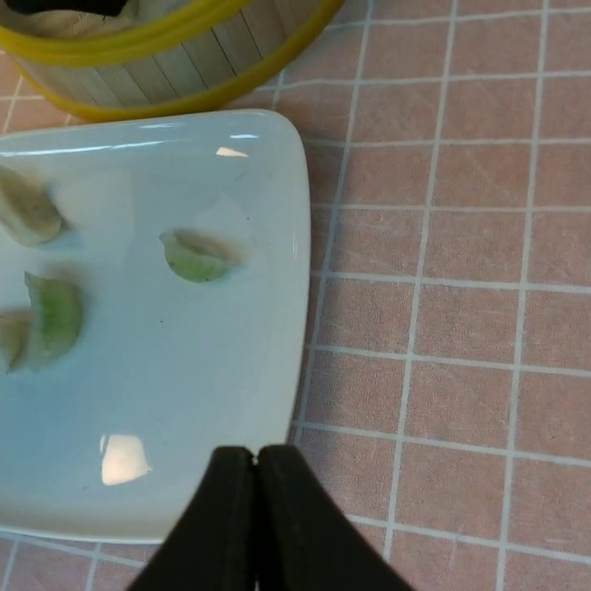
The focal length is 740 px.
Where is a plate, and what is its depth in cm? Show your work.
Location: (148, 386)
Endpoints: (79, 540), (116, 123)
Size in pixels = √((116 - 79)² + (540 - 123)²) = 419 px
Actual size ≈ 23.6 cm
Distance = focal length × actual size / size in pixels = 740 × 23.6 / 419 = 41.7 cm
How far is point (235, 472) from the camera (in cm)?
10.3
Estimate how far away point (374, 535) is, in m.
0.331
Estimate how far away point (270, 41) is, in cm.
41.7
